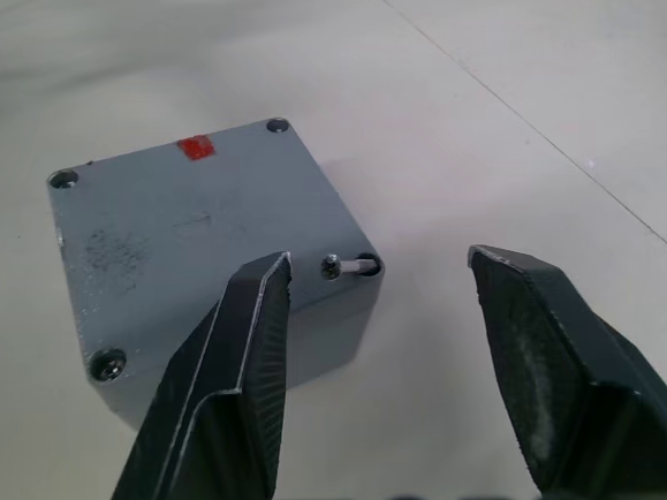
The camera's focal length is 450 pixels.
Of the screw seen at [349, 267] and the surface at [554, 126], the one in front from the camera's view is the screw seen at [349, 267].
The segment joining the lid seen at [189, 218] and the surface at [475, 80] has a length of 21.7 centimeters.
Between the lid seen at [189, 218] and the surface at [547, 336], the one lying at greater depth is the lid seen at [189, 218].
